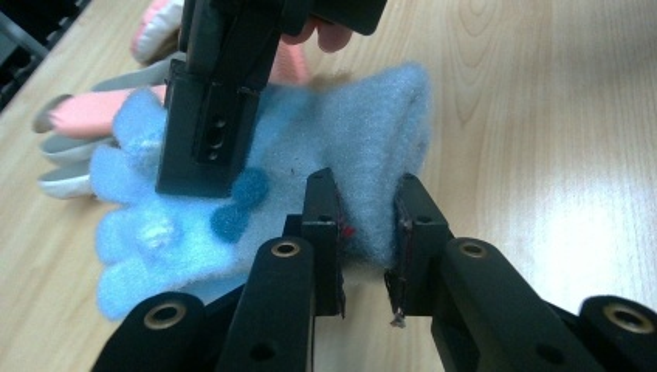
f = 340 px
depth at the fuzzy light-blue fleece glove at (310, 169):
0.10m
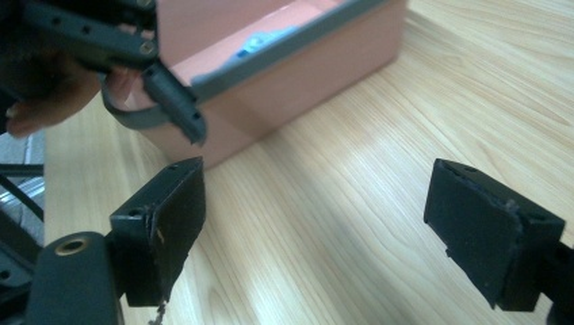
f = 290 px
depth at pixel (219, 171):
0.26m
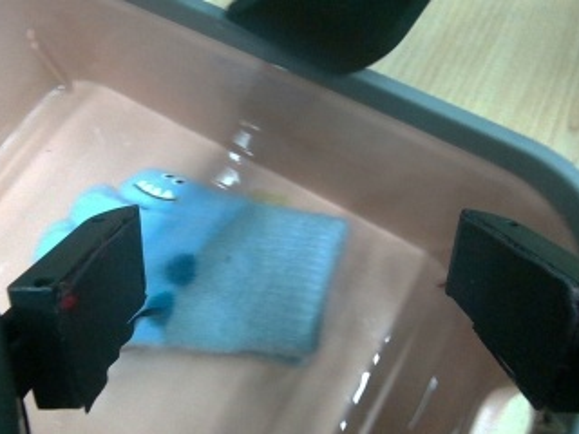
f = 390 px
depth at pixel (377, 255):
0.18m
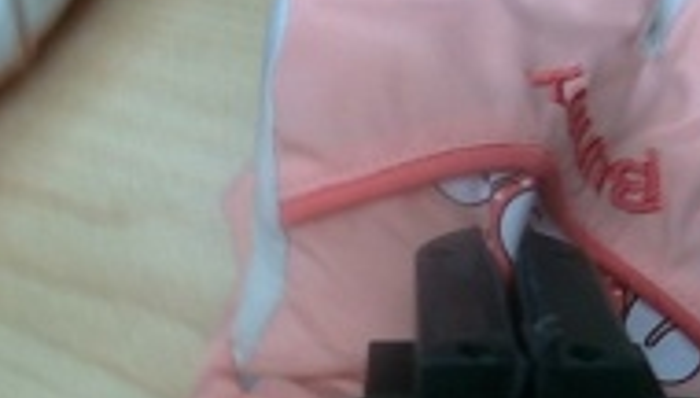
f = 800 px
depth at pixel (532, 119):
0.12m
